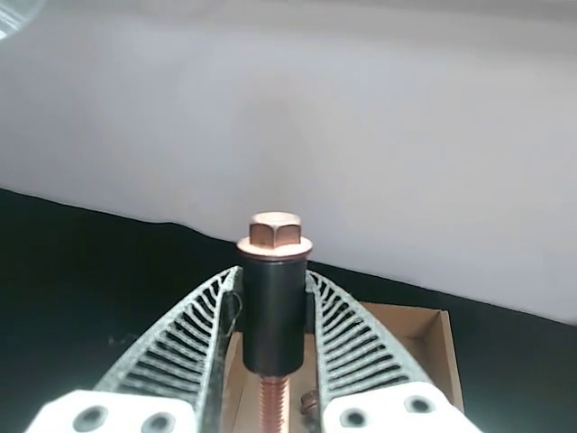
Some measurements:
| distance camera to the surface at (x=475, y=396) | 30 centimeters |
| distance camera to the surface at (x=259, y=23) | 26 centimeters |
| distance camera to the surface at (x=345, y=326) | 10 centimeters |
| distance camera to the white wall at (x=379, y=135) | 29 centimeters |
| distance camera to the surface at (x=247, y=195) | 37 centimeters |
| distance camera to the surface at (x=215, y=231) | 42 centimeters |
